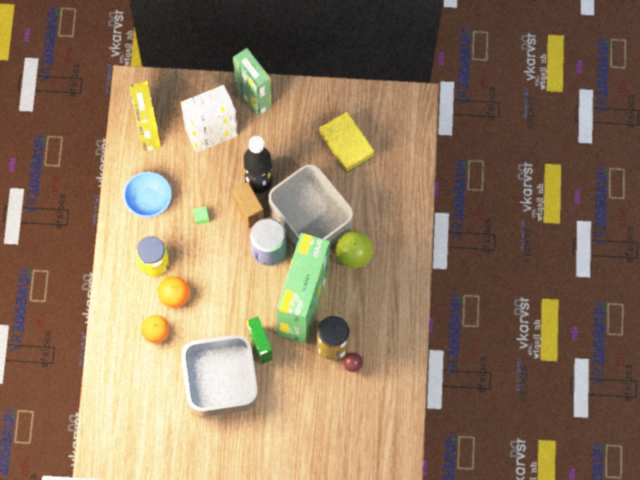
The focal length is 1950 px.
* **point-to-point distance the bottle near (258, 166)–the box near (252, 81):** 0.6 feet
* **direct distance the bowl near (147, 194)–pixel (428, 142):** 2.1 feet
* **greater camera distance (the bottle near (258, 166), pixel (576, 228)):** pixel (576, 228)
* **the box near (252, 81) observed depth:** 13.7 feet
* **z offset pixel (627, 299) from the bowl near (147, 194):** 2.2 feet
